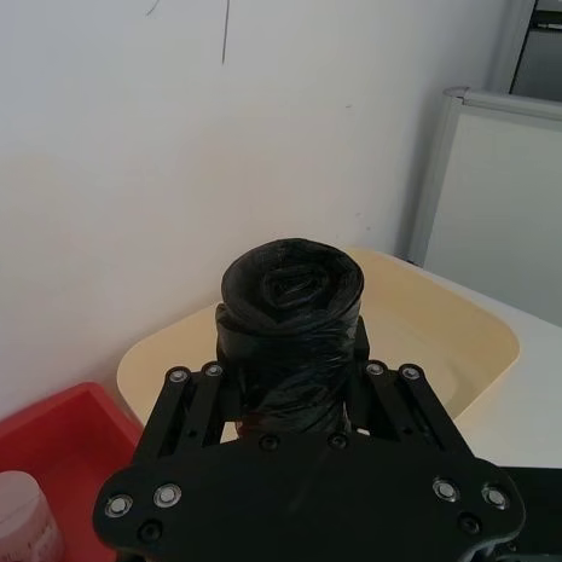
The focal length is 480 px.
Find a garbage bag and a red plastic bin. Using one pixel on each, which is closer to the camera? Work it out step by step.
Garbage bag: pixel (287, 317), depth ≈ 14.7 cm
Red plastic bin: pixel (73, 438), depth ≈ 42.4 cm
Comparison: 14.7 < 42.4
Closer: garbage bag
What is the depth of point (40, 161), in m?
0.326
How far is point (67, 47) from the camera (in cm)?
30.5
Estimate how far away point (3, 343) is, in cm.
36.2
